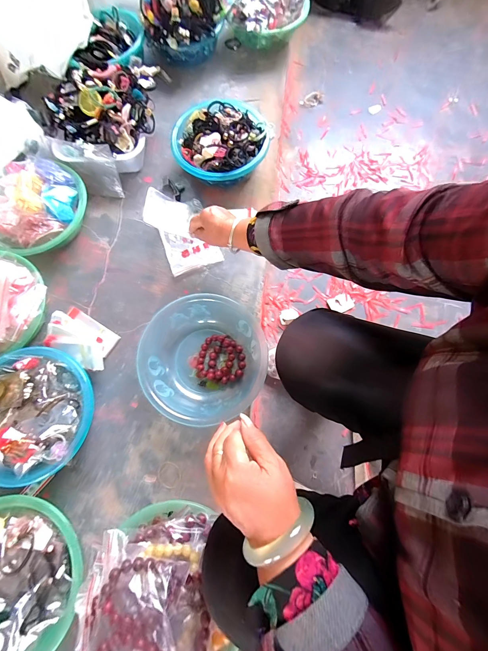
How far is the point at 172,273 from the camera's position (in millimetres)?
623

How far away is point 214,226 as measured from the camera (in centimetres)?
48.5

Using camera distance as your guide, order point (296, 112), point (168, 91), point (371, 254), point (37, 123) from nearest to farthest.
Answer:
point (371, 254), point (37, 123), point (168, 91), point (296, 112)

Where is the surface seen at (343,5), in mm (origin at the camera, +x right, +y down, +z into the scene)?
(422, -1356, 1133)

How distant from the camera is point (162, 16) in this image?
68.1 centimetres

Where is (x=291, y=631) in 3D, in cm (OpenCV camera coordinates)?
(3.7, 23.7, 21.7)

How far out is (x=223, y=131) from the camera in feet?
2.05

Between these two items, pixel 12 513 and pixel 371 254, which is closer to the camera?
pixel 371 254

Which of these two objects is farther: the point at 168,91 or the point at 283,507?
the point at 168,91

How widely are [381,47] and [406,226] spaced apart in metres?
1.40

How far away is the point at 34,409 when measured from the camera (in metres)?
0.47

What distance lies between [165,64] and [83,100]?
339 mm

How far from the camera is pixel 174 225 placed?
0.65 meters

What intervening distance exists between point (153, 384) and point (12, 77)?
975mm

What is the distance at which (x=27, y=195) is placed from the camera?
1.785ft

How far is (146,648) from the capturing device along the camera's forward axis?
1.063 feet

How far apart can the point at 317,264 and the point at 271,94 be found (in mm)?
680

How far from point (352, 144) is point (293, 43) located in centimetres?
53.2

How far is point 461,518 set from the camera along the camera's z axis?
0.16 metres

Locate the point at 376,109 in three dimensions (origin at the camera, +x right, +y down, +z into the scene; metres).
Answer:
(0.489, -0.798, 0.996)

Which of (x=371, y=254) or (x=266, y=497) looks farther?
(x=371, y=254)

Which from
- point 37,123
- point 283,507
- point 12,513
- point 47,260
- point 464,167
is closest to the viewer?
point 283,507

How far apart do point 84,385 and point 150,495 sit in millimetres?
235
